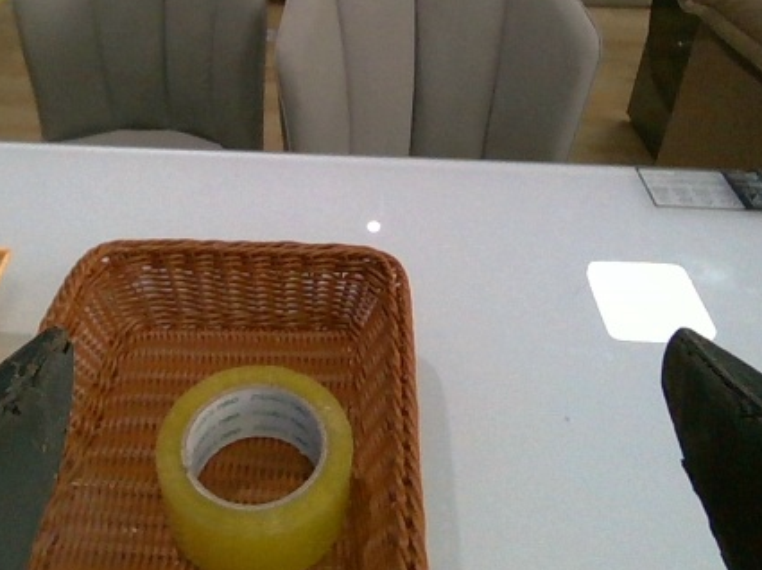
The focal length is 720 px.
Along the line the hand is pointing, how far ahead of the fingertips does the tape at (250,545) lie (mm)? About 152 mm.
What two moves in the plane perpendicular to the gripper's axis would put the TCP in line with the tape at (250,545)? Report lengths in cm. It's 3.9 cm left and 27.8 cm down in the gripper's frame.
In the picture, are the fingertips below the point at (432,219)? Yes.
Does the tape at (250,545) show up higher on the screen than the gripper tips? No.
